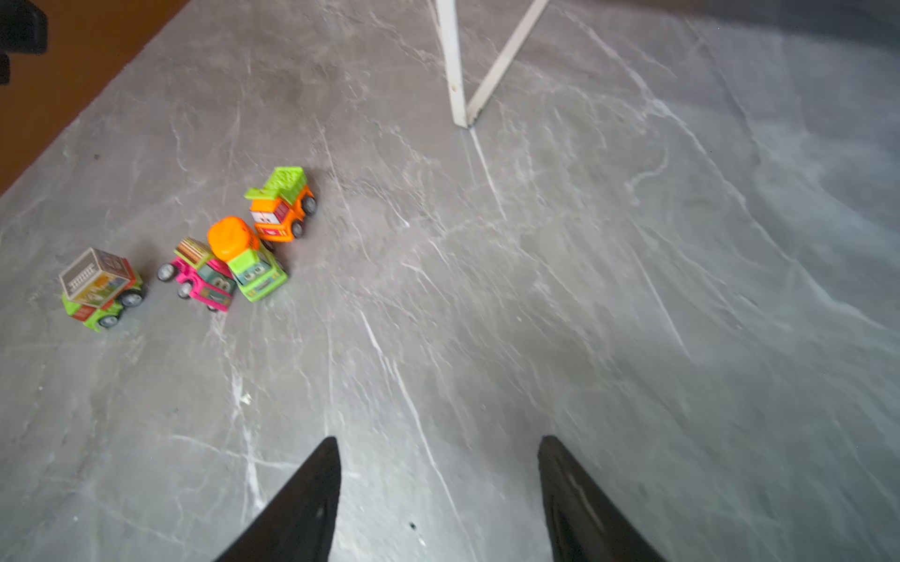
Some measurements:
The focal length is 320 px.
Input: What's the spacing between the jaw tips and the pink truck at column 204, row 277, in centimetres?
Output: 20.7 cm
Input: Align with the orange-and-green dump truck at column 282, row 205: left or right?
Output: left
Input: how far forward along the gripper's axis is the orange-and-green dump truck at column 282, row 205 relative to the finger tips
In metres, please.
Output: 0.157 m
